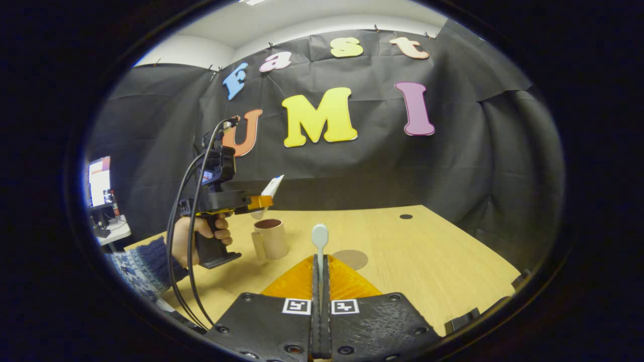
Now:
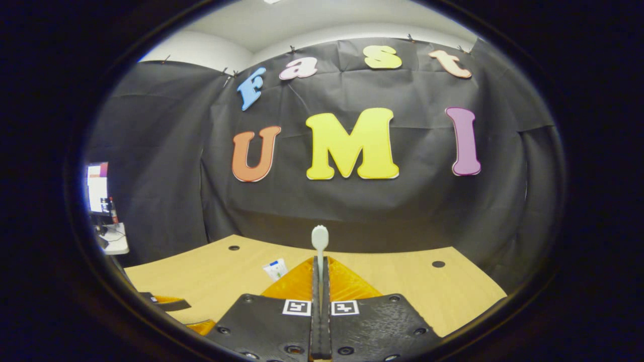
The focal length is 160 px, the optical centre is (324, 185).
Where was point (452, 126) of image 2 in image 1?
[402, 96]
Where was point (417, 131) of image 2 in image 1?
[372, 102]
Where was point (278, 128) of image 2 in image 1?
[260, 111]
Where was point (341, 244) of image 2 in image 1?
[316, 200]
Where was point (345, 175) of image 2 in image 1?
[314, 140]
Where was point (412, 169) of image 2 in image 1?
[369, 131]
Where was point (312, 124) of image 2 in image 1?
[286, 105]
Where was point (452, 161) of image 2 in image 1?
[404, 123]
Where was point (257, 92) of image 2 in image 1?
[241, 84]
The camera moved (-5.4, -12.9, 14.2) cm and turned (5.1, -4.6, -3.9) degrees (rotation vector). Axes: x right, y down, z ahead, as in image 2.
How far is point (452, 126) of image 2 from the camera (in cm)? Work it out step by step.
Same point in image 1: (402, 96)
Lens distortion: too large to triangulate
Depth by eye ~ 42.8 cm
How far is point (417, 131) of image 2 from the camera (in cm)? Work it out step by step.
Same point in image 1: (372, 102)
Lens distortion: too large to triangulate
Depth by eye ~ 50.2 cm
